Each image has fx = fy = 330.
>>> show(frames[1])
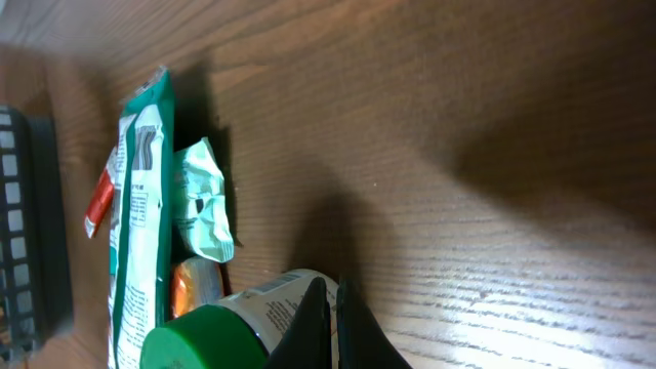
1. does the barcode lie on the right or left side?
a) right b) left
b
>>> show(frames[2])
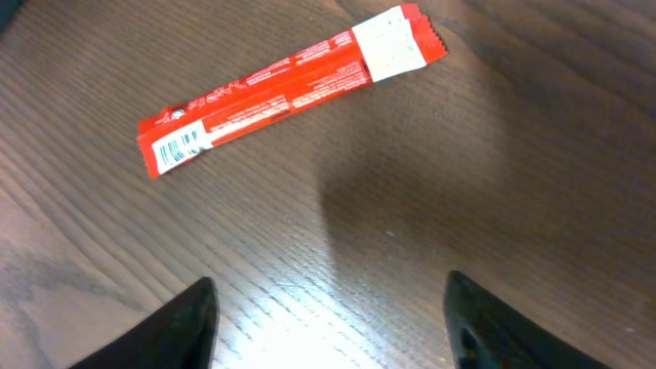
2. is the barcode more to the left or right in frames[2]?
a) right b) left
b
